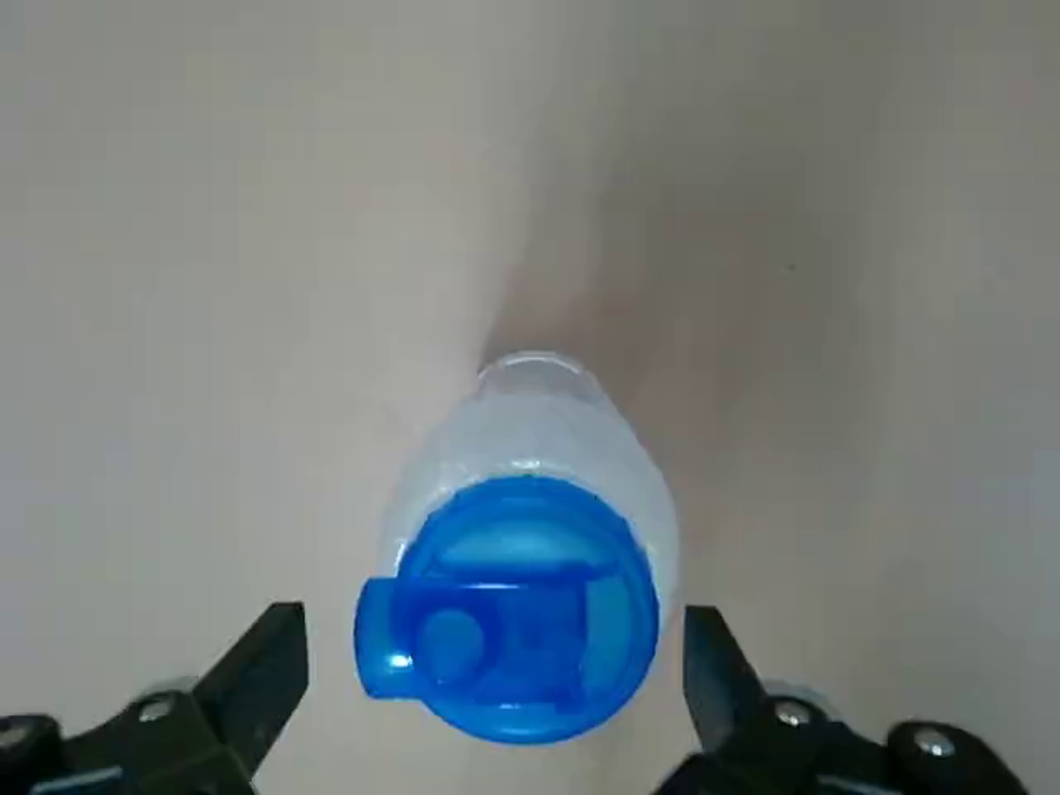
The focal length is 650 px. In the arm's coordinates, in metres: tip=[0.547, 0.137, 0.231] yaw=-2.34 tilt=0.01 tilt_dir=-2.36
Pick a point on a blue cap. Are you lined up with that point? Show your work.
Blue cap: pixel (507, 625)
Spot straight below the gripper: (498, 615)
Gap right in the picture ≈ 0.003 m
Gap up in the picture ≈ 0.007 m
Picture right, in the arm's axes = (cos(yaw), sin(yaw)) = (cos(-2.34), sin(-2.34)) = (-0.696, -0.718)
Picture up, in the arm's axes = (-sin(yaw), cos(yaw)) = (0.718, -0.696)
Move = gap right × picture right + gap up × picture up = 0.003 × (-0.696, -0.718) + 0.007 × (0.718, -0.696) = (0.003, -0.007) m
Target = tip + move = (0.547, 0.137) + (0.003, -0.007) = (0.550, 0.130) m
Distance to move = √(0.003² + (-0.007)²) = 0.008 m
Lined up (within 0.02 m)? 0.008 < 0.02, so yes
